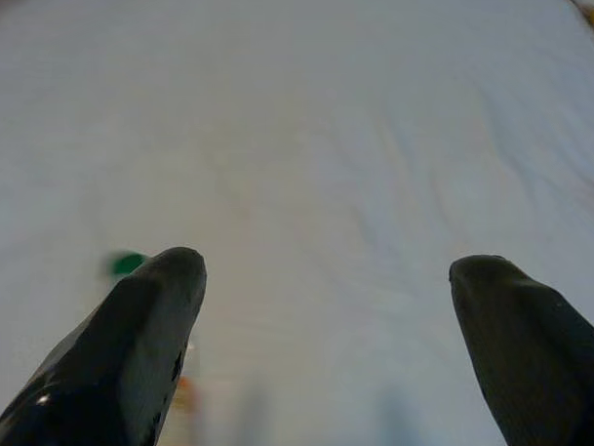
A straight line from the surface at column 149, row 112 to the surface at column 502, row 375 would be sixteen inches long.
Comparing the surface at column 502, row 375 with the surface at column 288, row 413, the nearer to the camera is the surface at column 502, row 375.
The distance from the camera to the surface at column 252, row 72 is eighteen inches.
